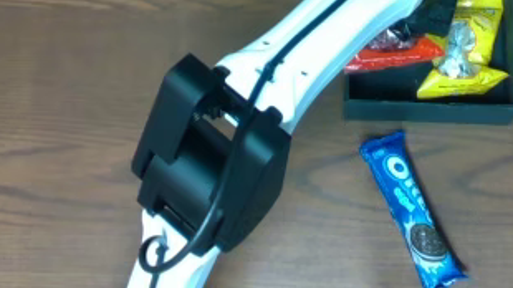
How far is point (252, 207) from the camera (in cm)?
51.1
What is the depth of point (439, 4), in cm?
76.3
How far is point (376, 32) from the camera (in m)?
0.57
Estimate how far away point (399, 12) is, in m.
0.58
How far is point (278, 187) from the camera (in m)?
0.54
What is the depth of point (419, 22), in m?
0.76
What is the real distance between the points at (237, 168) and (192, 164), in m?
0.06
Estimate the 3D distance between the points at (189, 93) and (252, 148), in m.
0.06
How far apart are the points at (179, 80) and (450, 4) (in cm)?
35.6
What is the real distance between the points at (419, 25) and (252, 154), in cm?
33.0
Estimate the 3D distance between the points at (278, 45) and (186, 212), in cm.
13.3
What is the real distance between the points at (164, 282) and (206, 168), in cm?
13.0
